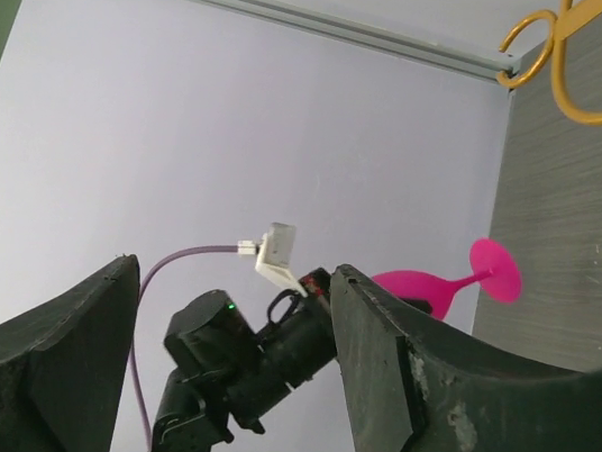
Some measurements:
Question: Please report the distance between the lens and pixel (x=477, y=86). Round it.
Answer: About 100 centimeters.

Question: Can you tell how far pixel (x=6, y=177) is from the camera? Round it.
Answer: 79 centimeters from the camera.

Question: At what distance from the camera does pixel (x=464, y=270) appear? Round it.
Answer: Roughly 95 centimeters.

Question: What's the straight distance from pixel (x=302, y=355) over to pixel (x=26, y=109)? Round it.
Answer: Somewhere around 69 centimeters.

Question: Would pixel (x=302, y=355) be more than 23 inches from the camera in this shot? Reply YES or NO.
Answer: NO.

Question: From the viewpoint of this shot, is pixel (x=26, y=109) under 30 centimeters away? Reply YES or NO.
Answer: NO.

